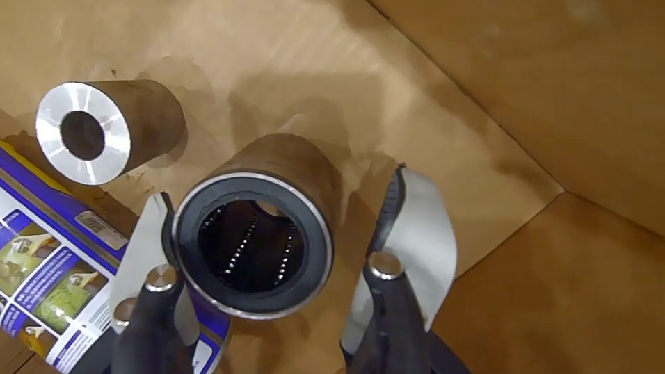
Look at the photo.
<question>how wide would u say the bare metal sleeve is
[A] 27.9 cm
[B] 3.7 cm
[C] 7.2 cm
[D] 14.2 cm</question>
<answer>[B] 3.7 cm</answer>
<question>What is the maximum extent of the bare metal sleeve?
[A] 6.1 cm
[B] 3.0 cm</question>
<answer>[A] 6.1 cm</answer>
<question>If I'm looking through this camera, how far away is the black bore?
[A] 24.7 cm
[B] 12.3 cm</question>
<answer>[B] 12.3 cm</answer>
